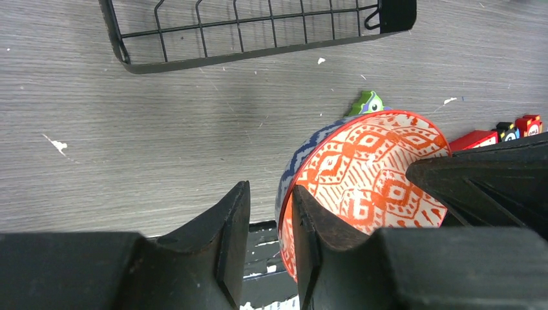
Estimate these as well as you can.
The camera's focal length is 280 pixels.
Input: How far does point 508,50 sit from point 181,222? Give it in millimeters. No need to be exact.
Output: roughly 562 mm
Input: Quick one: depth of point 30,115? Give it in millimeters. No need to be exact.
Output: roughly 235 mm
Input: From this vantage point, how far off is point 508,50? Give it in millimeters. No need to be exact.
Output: roughly 451 mm
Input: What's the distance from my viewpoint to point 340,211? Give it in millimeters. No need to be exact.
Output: roughly 173 mm
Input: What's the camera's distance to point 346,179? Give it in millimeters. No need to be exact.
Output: roughly 172 mm
